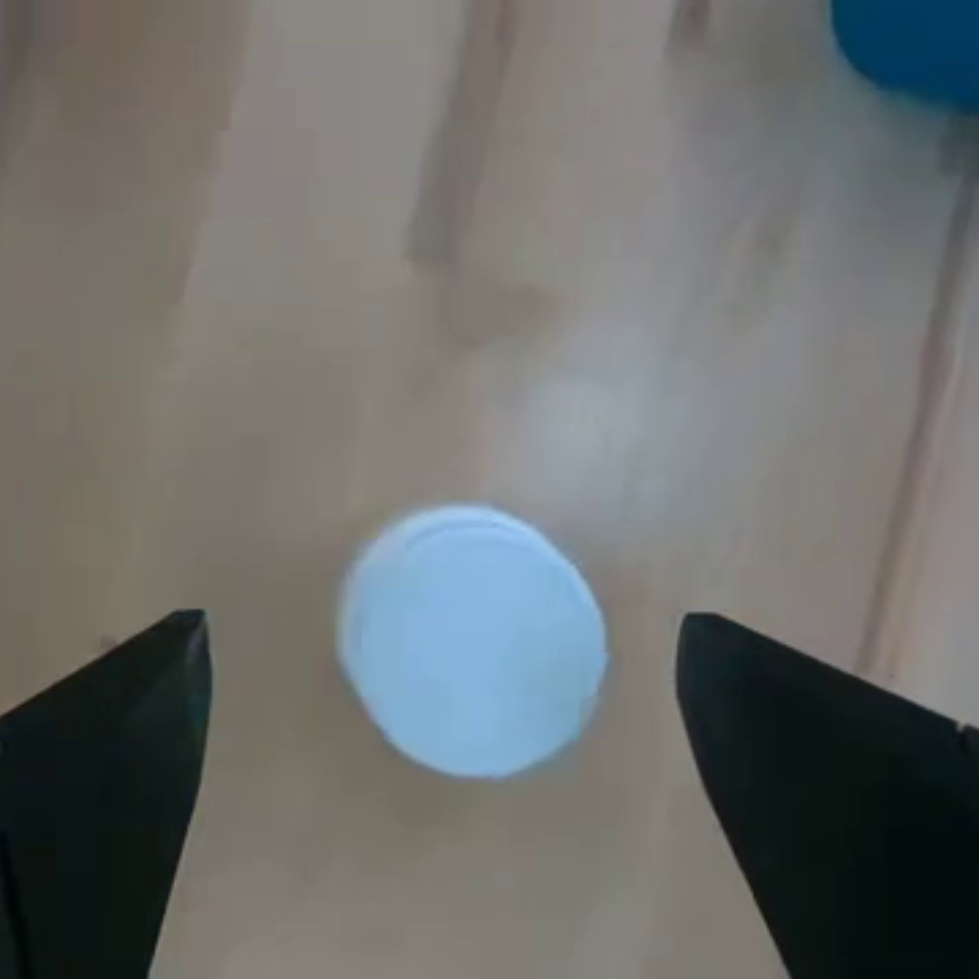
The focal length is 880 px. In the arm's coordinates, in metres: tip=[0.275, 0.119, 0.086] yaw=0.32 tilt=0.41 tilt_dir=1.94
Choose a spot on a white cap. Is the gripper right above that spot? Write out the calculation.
White cap: pixel (474, 654)
Going straight down, the gripper lands at: (442, 638)
Error right in the image ~ 0.004 m
Error up in the image ~ -0.003 m
Image right, in the arm's axes = (cos(yaw), sin(yaw)) = (cos(0.32), sin(0.32)) = (0.949, 0.315)
Image up, in the arm's axes = (-sin(yaw), cos(yaw)) = (-0.315, 0.949)
Move = error right * image right + error up * image up = 0.004 * (0.949, 0.315) + (-0.003) * (-0.315, 0.949) = (0.005, -0.002) m
Target = tip + move = (0.275, 0.119) + (0.005, -0.002) = (0.280, 0.117) m
Distance to move = sqrt(0.005**2 + (-0.002)**2) = 0.005 m
Lined up (within 0.02 m)? 0.005 < 0.02, so yes
